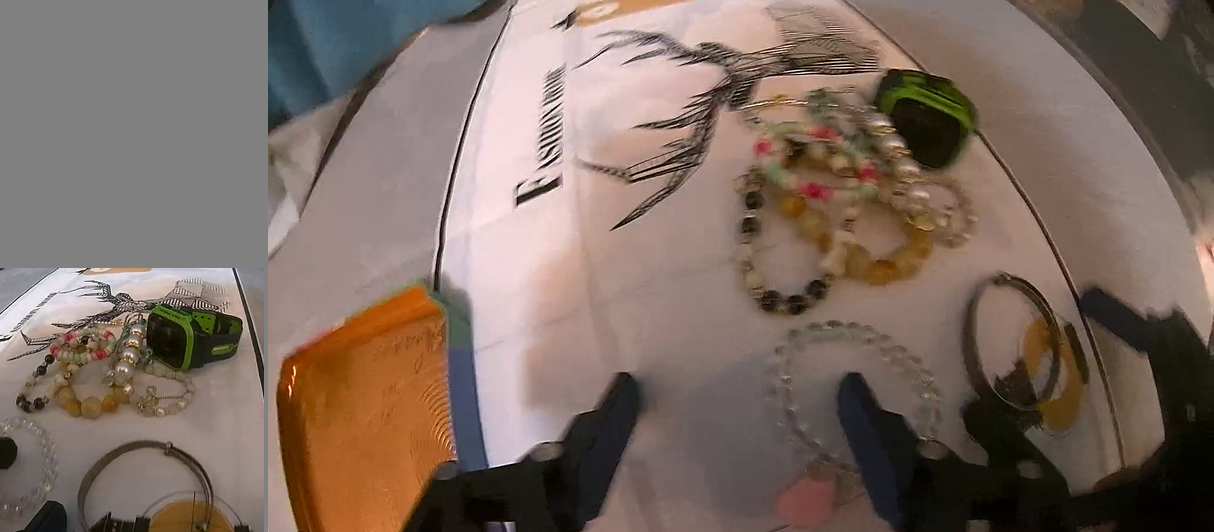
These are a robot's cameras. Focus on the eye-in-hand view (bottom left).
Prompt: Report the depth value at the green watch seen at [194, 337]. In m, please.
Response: Around 0.151 m.

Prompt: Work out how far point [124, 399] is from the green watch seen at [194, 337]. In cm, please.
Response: Roughly 5.8 cm in a straight line.

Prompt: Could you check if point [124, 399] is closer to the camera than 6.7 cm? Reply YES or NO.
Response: NO.

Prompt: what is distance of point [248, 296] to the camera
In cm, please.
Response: Roughly 26.6 cm.

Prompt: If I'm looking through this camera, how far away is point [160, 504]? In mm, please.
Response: The depth is 112 mm.

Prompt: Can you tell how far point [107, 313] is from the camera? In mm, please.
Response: 253 mm, roughly.

